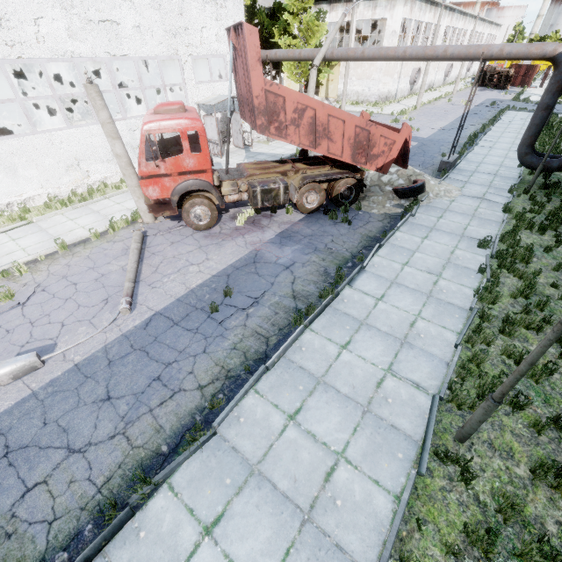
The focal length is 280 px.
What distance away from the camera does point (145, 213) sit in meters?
11.0

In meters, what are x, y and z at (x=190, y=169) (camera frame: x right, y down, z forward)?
(-2.93, -3.64, 9.13)

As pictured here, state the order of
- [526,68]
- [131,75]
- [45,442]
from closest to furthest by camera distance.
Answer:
[45,442] → [131,75] → [526,68]

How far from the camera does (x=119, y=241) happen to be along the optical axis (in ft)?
33.5

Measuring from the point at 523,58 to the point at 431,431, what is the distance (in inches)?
614

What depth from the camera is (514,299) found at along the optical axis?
7.54m

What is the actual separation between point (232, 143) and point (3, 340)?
18365 millimetres

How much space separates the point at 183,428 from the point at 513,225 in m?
12.9

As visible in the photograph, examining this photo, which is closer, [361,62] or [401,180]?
[401,180]

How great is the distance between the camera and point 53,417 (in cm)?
524

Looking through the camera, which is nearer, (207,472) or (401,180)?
(207,472)

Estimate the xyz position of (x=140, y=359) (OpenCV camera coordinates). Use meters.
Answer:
(-3.12, 1.74, 6.21)

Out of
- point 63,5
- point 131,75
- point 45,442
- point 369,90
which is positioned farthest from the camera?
point 369,90

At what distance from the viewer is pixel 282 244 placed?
9859mm

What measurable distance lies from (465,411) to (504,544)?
6.13 ft

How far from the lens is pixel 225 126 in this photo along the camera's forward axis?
22.3m

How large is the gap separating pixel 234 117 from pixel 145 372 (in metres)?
18.2

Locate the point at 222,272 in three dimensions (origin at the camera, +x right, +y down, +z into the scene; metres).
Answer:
(-1.80, -0.26, 8.64)

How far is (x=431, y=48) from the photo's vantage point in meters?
13.2

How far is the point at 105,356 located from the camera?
6301mm

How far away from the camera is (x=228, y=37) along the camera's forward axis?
9.58 meters

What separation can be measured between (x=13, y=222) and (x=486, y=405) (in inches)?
642
